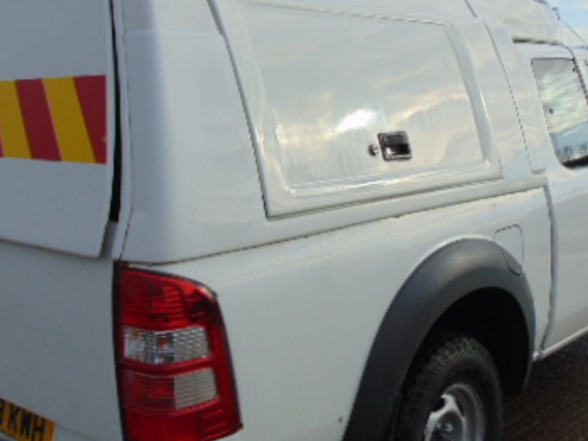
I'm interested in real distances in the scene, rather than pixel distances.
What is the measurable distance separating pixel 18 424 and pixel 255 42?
1327 mm

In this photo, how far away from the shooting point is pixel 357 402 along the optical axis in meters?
2.33

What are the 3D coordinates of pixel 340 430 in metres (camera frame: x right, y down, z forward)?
(0.14, 0.62, 2.30)

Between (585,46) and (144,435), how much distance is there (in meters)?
3.24

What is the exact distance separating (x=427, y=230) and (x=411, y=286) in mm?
217

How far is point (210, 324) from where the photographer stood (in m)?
1.90

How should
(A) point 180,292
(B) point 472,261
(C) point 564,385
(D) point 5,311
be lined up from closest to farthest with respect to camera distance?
1. (A) point 180,292
2. (D) point 5,311
3. (B) point 472,261
4. (C) point 564,385

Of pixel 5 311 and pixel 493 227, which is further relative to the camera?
pixel 493 227

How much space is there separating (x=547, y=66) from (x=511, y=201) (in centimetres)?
88

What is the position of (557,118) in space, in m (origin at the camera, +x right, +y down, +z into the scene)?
(1.19, -0.46, 3.51)

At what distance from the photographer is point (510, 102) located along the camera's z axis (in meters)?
3.12

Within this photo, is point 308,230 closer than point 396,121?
Yes

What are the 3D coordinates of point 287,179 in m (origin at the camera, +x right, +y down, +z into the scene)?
(-0.02, -0.11, 2.11)

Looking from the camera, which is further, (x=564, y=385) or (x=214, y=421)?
(x=564, y=385)

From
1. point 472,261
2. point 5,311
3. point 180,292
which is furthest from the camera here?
point 472,261

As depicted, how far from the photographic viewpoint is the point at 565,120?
11.8 ft

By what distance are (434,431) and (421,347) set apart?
0.35 meters

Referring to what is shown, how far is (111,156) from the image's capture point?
195cm

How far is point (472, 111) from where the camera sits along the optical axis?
2907 mm

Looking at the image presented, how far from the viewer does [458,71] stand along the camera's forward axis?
2.90 m

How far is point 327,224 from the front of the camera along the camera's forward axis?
2.20 m

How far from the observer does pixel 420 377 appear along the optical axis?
256cm

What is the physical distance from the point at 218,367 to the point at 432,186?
1054mm
